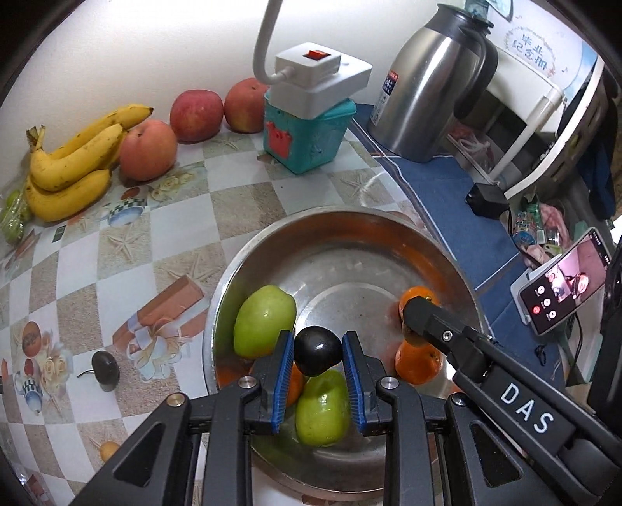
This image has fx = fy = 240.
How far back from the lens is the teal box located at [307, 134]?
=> 8.0 in.
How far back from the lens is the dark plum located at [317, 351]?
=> 4.6 in.
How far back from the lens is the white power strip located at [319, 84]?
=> 5.8 in.
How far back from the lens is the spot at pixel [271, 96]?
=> 6.5 in.
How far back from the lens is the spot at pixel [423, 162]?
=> 12.9 in.
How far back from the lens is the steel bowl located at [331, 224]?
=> 7.9 in.
